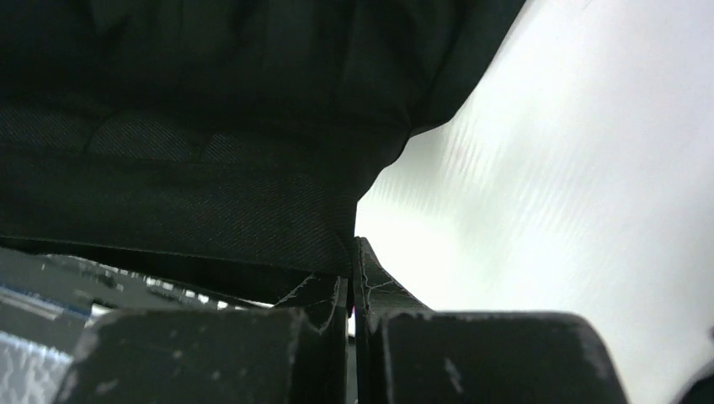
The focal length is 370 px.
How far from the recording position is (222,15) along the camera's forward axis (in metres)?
0.214

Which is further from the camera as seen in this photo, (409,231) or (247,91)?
(409,231)

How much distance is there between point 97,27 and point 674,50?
33.2 centimetres

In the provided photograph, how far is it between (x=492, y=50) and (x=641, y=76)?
8.2cm

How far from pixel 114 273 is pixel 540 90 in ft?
1.162

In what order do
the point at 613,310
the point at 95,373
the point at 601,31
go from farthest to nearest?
the point at 613,310 > the point at 601,31 > the point at 95,373

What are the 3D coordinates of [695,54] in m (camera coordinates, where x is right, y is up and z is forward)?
(0.181, 0.079, 0.192)

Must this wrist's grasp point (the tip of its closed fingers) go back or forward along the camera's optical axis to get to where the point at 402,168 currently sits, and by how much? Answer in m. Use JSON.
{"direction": "forward", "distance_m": 0.089}

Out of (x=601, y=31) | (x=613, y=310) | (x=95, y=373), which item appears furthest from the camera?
(x=613, y=310)

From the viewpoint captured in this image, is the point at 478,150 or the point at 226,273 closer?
the point at 478,150

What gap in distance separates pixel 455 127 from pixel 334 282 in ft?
0.529

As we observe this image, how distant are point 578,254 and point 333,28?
0.209 m

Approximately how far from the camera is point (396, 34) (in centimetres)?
20.7

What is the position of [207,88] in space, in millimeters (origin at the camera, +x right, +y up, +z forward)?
(-92, 72, 226)

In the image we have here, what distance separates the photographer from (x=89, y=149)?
0.519 feet

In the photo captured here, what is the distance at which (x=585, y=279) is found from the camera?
0.239 meters

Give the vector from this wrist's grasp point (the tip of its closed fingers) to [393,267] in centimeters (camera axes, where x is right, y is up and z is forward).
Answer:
(2.9, -2.9, 11.2)

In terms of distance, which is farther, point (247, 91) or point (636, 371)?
point (636, 371)

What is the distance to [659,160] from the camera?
21.0 centimetres

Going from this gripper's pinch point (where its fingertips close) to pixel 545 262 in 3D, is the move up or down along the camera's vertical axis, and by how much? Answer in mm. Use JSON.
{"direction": "down", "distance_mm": 22}

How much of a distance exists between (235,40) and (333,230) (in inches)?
6.17

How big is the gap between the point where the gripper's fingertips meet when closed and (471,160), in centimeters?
11.8

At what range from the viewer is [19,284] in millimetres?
334

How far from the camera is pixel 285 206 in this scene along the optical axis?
12.9 centimetres

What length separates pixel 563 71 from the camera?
20.5 cm

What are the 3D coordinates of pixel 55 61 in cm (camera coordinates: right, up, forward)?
(-18.3, 8.7, 22.0)

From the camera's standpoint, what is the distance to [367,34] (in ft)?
0.677
